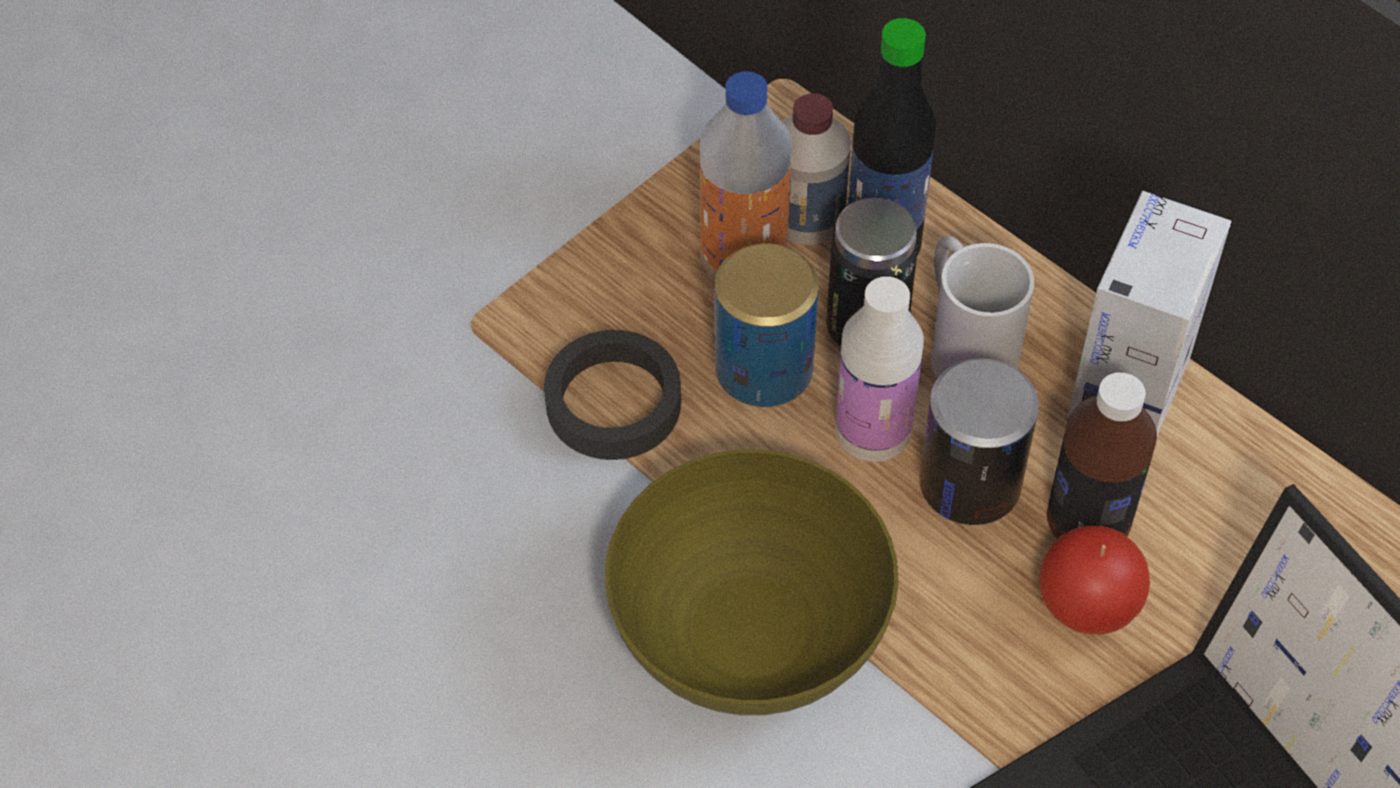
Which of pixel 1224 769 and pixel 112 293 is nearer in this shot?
pixel 1224 769

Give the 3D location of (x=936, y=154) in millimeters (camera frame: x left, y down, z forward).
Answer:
(-247, -250, 2309)

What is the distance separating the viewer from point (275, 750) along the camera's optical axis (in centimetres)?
149.0

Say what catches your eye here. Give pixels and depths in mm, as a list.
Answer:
- jar [868, 256]: 1572 mm
- box [1152, 301]: 1488 mm

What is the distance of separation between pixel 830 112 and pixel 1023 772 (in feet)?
1.67

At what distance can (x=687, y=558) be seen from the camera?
1552 millimetres

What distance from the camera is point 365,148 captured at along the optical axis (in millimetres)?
1794

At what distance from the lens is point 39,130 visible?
1.81 metres

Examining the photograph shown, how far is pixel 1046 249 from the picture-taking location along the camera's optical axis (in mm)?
2255

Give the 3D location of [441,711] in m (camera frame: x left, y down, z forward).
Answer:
(0.176, 0.216, 1.506)

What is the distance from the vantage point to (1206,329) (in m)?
2.12

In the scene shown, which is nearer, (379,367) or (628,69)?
(379,367)

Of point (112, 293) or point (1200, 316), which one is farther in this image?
point (112, 293)

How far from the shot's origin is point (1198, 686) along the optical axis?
4.910 ft

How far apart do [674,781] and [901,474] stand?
291 mm

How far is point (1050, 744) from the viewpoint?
147.4 cm

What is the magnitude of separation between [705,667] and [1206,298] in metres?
0.45

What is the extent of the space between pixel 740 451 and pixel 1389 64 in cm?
62.8
